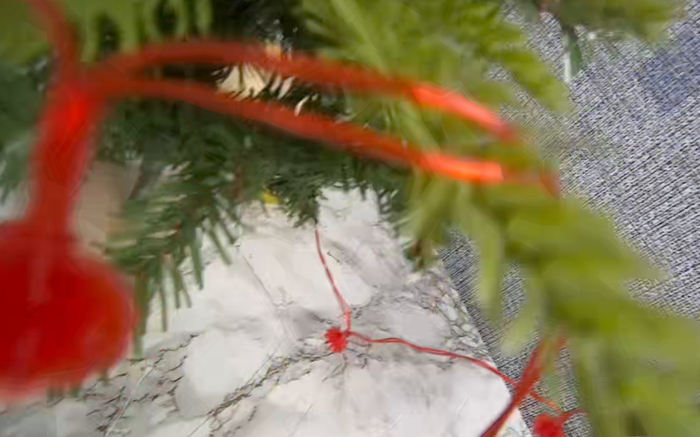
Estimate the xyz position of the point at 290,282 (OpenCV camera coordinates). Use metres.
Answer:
(-0.051, 0.054, 0.359)

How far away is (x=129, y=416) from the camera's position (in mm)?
219

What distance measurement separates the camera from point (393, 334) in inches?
16.54

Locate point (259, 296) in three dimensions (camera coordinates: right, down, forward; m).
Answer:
(-0.071, 0.060, 0.329)

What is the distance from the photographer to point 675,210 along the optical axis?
1.635ft

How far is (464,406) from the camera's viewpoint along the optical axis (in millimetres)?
430

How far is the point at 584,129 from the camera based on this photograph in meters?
0.572

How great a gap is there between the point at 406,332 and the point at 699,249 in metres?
0.361

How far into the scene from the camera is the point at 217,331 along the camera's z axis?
0.937ft

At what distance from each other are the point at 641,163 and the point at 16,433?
2.113 ft

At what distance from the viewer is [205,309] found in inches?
11.38

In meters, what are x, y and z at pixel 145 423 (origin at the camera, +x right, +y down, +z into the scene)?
(-0.114, 0.108, 0.223)

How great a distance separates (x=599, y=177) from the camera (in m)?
0.554

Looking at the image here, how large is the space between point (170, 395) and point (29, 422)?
0.222 feet

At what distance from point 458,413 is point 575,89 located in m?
0.440

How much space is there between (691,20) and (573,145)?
17.4 centimetres

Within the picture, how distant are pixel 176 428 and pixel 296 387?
94 mm

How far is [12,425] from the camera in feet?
0.610
